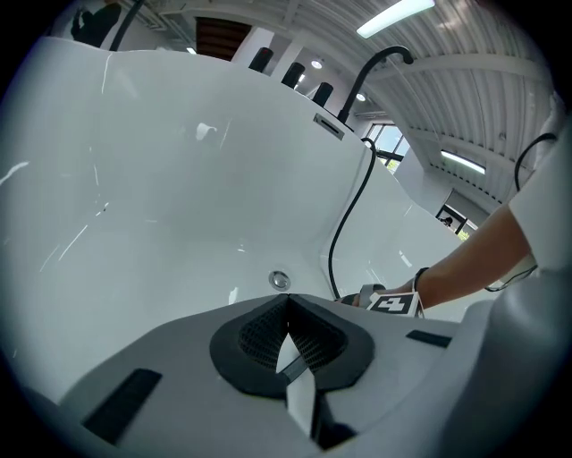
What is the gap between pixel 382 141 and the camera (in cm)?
545.8

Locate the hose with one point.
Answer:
(334, 239)

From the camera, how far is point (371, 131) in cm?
608.0

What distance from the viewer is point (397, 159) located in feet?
15.65

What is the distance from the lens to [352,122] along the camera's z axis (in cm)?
678.8

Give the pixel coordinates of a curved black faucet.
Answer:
(363, 73)

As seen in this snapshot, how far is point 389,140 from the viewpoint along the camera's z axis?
5.12m

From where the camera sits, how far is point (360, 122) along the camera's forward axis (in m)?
6.42
